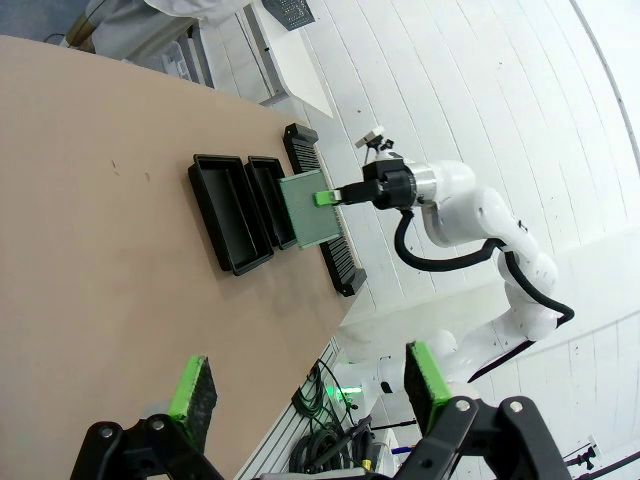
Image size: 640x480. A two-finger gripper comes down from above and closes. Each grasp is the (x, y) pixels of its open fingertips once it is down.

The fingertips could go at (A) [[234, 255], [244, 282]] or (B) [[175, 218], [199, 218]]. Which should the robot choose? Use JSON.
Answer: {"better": "A", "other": "misses"}

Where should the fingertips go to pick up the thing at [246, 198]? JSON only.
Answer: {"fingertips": [[244, 256], [252, 275]]}

